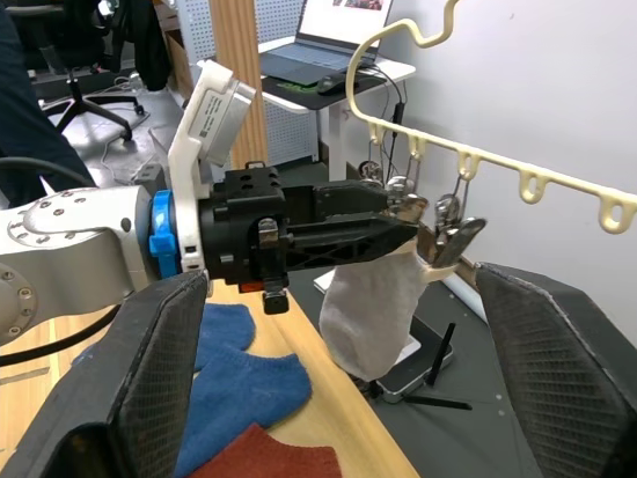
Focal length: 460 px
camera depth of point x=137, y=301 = 8 centimetres.
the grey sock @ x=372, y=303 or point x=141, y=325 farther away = The grey sock @ x=372, y=303.
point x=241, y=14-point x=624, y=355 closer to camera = Point x=624, y=355.
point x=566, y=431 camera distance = 7 centimetres.
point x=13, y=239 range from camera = 20 centimetres.
